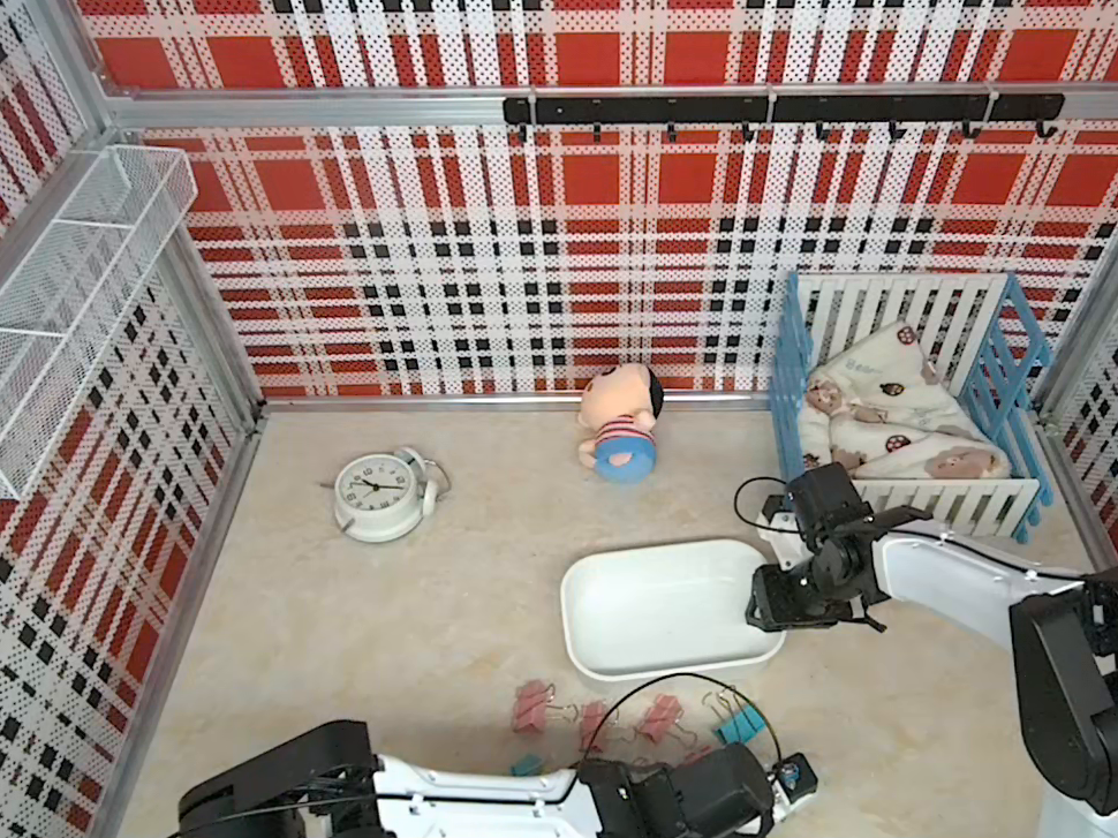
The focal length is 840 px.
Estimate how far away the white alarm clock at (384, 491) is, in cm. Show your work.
Edges: (350, 457), (418, 525)
Real span: about 12.6 cm
Span in the image = sqrt((418 - 350)^2 + (525 - 457)^2) = 96 px
Distance = focal length * real span / span in the image = 840 * 12.6 / 96 = 110.2 cm
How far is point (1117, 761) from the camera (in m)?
0.509
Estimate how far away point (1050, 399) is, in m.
1.238
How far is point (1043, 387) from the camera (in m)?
1.238
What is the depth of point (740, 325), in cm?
120.9
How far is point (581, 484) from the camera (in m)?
1.137
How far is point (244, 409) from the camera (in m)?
1.239
